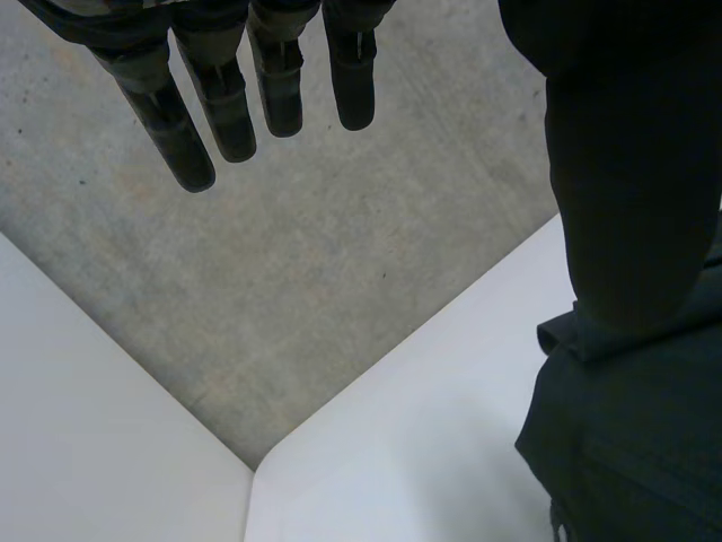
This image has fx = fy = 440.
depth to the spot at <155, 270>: 63.4 cm
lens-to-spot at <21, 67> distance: 56.1 cm
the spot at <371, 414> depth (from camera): 59.4 cm
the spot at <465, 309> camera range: 65.0 cm
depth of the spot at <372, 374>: 67.7 cm
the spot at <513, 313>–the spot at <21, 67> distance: 70.4 cm
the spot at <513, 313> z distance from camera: 56.9 cm
